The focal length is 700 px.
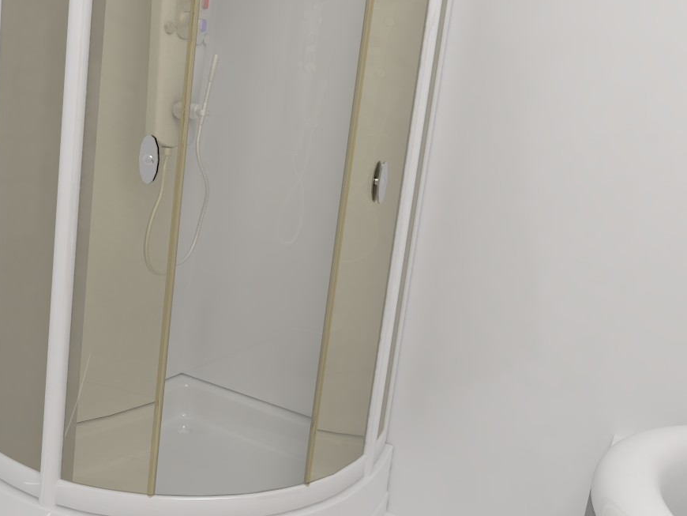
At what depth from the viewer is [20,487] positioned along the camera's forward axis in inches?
70.8

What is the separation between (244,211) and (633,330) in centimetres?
133

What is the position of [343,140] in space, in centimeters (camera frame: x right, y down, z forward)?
(0, -38, 226)

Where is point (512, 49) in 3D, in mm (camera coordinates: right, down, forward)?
(489, -602, 1998)

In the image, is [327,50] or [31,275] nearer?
[31,275]

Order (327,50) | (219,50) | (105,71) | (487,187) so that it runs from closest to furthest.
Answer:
(105,71), (487,187), (327,50), (219,50)

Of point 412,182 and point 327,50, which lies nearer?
point 412,182

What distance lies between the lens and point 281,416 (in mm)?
2444

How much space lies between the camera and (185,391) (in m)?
2.61

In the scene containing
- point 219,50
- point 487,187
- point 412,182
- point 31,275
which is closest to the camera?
point 31,275

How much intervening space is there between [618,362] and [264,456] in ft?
3.93

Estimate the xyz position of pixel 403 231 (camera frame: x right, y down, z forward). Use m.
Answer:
(0.17, -0.08, 1.95)

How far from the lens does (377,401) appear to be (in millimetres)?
2049

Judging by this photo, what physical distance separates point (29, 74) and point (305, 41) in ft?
3.06

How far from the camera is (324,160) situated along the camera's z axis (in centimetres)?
230

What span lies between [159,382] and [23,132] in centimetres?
67

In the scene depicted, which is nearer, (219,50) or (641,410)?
(641,410)

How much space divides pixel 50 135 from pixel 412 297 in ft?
3.78

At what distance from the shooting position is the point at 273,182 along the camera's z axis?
240 centimetres

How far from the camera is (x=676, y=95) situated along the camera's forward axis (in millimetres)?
1818

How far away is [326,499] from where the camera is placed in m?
1.94

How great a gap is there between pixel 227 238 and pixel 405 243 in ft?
2.63

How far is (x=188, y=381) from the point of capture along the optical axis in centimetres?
263
